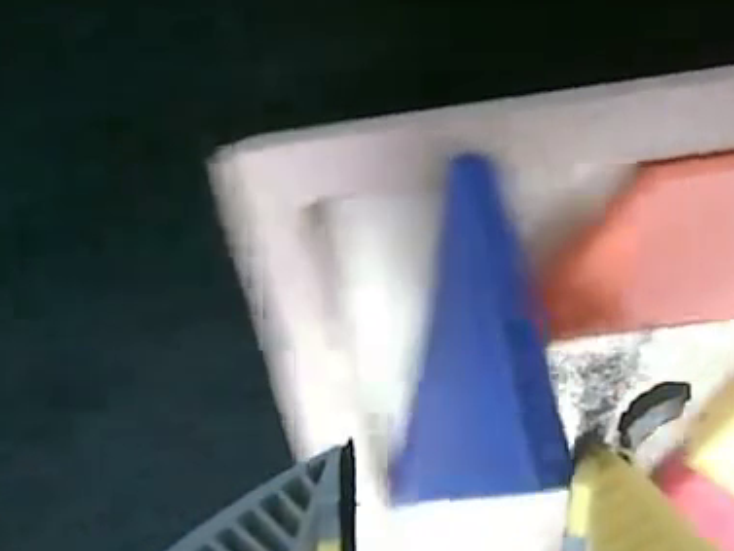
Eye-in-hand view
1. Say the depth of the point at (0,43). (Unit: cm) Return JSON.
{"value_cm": 13.2}
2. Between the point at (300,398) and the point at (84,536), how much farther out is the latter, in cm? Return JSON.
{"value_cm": 2.4}
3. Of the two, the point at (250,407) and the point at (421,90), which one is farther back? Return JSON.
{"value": "point at (250,407)"}
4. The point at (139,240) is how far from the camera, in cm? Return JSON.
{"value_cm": 14.2}
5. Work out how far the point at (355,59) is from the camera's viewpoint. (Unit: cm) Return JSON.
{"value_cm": 12.8}
